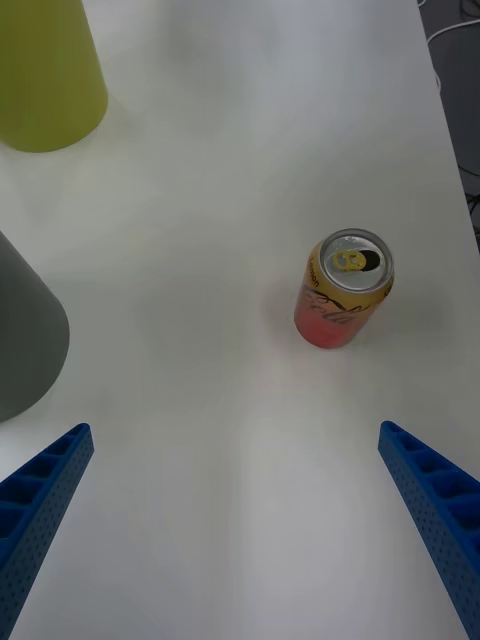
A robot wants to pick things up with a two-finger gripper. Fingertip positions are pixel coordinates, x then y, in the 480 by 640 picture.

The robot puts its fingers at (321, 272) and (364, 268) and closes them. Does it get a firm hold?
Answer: No

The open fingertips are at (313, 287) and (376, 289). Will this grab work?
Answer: No

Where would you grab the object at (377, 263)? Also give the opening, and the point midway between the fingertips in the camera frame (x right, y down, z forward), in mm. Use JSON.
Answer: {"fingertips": [[295, 261], [397, 305]], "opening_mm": 87, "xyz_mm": [84, -31, 310]}

